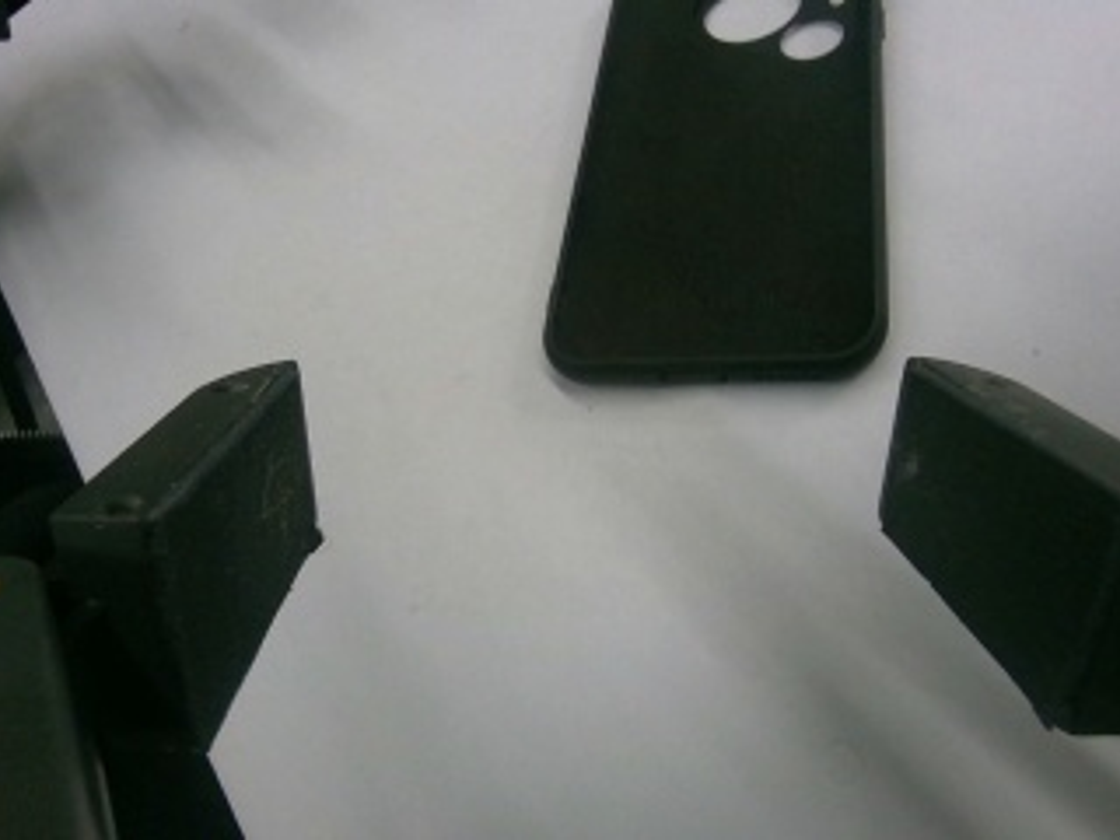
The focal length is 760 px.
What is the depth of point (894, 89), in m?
0.197
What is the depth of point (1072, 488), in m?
0.073
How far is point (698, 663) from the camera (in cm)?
14.6
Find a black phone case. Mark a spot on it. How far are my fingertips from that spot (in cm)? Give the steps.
Where the fingertips would meet: at (604, 463), depth ≈ 11.2 cm
Black phone case: at (722, 250), depth ≈ 18.8 cm
Forward = object depth - fingertip depth = 18.8 - 11.2 = 7.6 cm
Right of the fingertips ≈ 3.5 cm
Down from the fingertips ≈ -4.8 cm
Distance = √(forward² + right² + down²) = √(7.6² + 3.5² + (-4.8)²) = 9.6 cm
